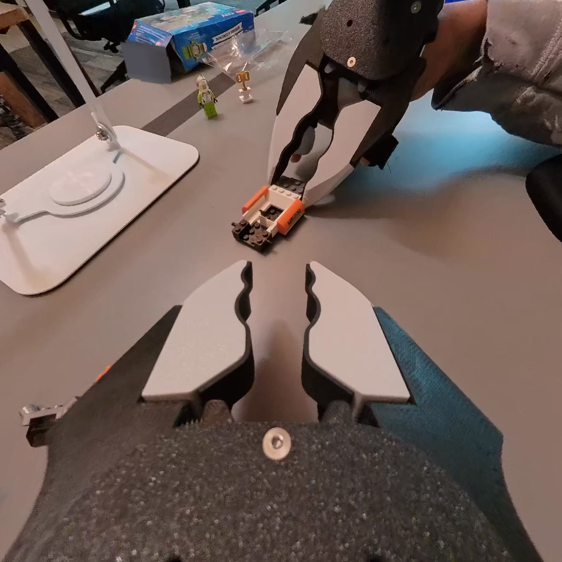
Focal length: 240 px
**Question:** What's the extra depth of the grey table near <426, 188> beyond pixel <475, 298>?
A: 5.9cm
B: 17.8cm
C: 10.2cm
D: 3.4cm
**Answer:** A: 5.9cm

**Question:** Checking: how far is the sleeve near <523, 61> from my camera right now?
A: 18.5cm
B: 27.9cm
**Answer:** A: 18.5cm

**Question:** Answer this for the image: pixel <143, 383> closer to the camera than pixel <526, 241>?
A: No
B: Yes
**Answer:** B: Yes

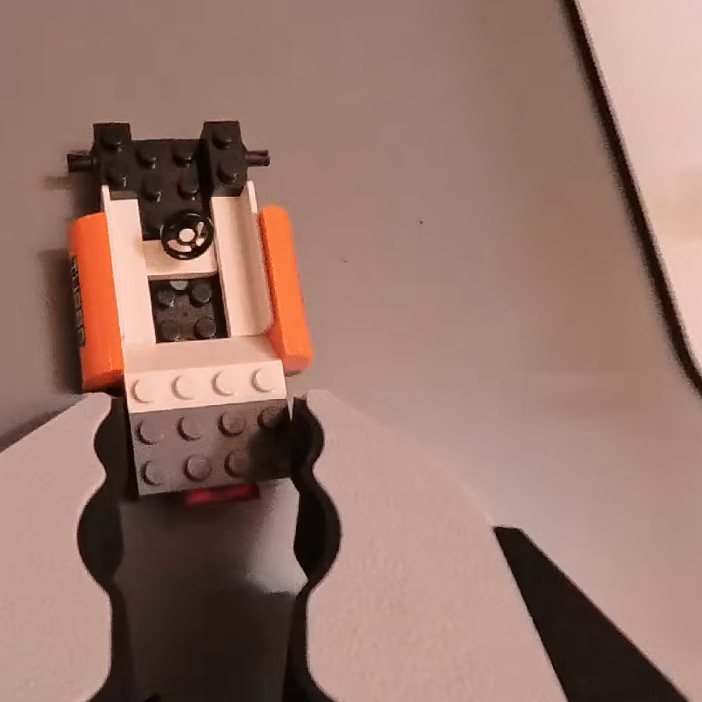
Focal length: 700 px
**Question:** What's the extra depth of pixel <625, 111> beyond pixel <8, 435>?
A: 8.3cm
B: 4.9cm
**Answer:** A: 8.3cm

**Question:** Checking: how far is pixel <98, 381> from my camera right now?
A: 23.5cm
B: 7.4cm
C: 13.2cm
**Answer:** C: 13.2cm

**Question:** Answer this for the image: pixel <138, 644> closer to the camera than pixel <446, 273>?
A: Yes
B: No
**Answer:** A: Yes

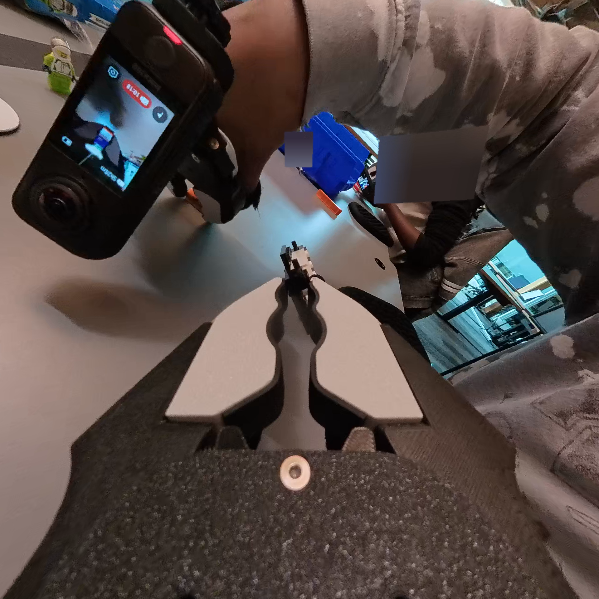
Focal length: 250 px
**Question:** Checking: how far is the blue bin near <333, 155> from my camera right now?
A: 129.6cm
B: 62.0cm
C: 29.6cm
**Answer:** B: 62.0cm

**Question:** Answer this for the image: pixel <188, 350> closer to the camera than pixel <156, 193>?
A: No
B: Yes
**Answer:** B: Yes

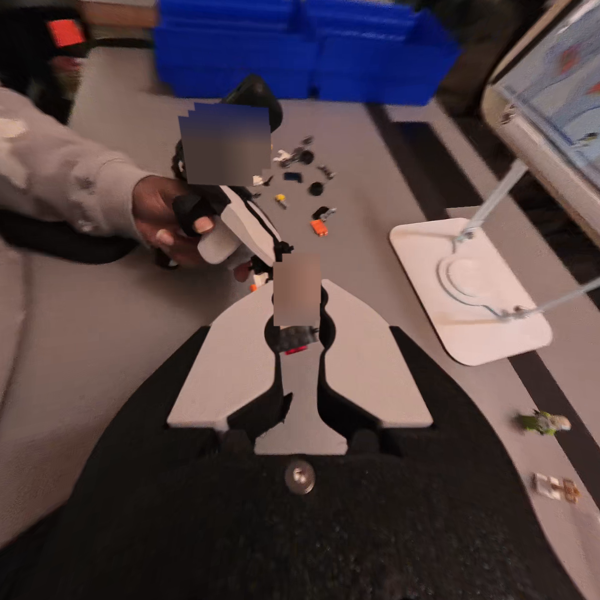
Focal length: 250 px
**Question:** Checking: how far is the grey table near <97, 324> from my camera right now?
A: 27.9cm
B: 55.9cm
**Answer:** A: 27.9cm

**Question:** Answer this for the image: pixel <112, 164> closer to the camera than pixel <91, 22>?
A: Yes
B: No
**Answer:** A: Yes

